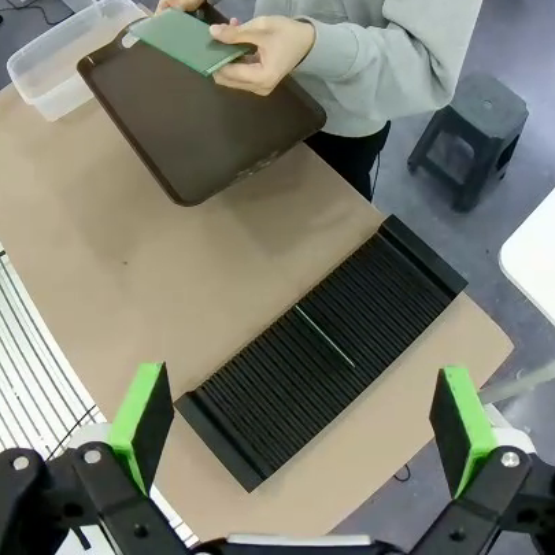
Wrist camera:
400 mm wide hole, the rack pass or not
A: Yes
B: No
A

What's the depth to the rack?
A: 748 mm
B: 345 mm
A

